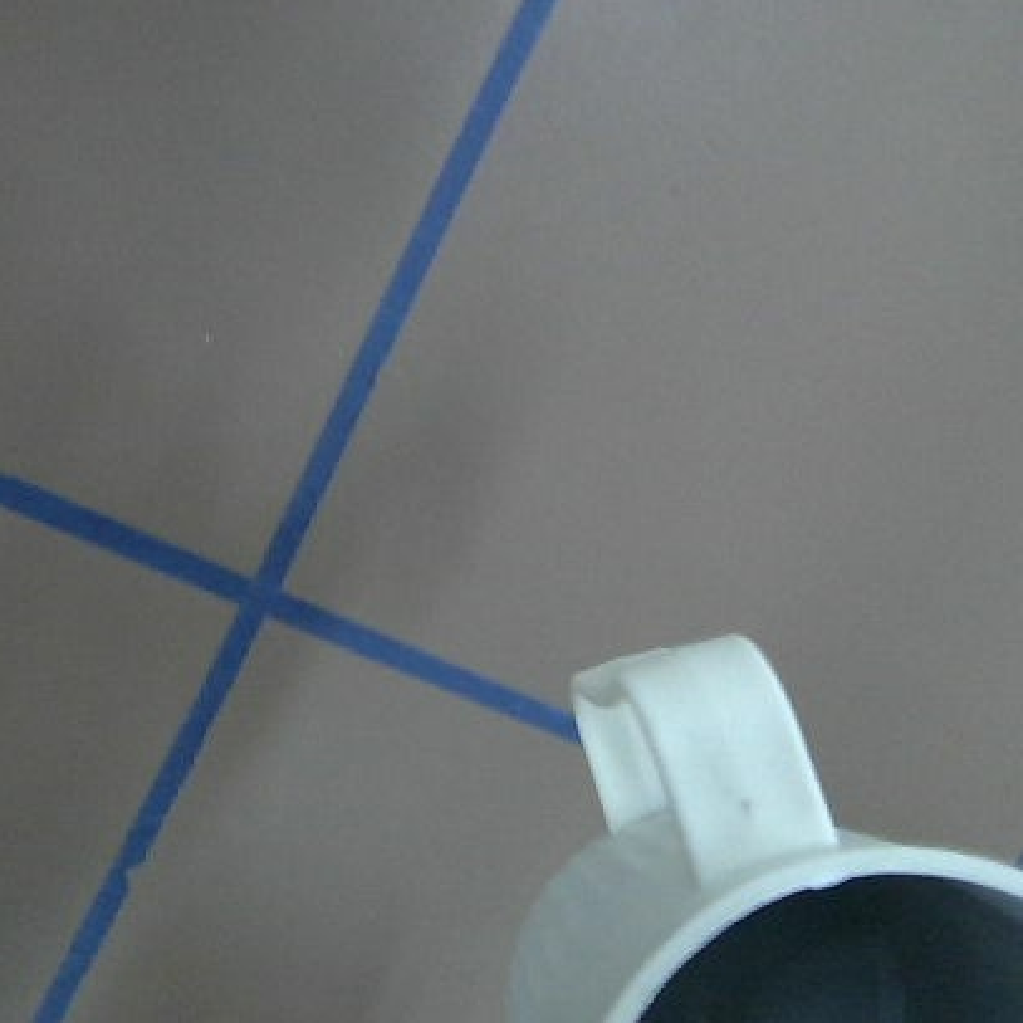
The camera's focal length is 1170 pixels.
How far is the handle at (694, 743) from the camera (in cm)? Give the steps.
True size ~ 3.1 cm
Endpoints: (665, 652), (734, 867)
Size in pixels = sqrt((734 - 665)**2 + (867 - 652)**2) = 226 px
Depth = focal length * true size / size in pixels = 1170 * 3.1 / 226 = 16.0 cm
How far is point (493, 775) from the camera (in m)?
0.439
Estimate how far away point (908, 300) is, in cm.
45.4
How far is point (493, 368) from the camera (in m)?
0.401
